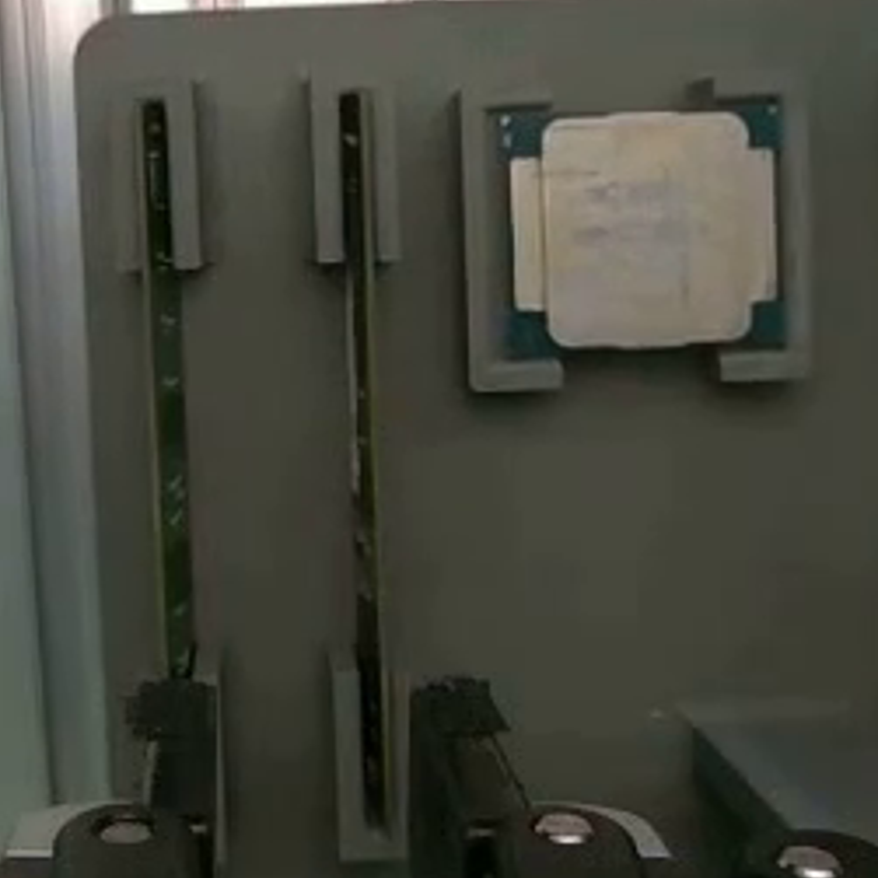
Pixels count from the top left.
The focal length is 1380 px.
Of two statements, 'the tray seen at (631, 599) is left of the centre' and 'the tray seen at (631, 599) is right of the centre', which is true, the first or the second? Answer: the second
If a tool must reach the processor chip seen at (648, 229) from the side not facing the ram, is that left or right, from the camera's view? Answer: right
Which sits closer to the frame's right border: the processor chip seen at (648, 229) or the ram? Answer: the processor chip
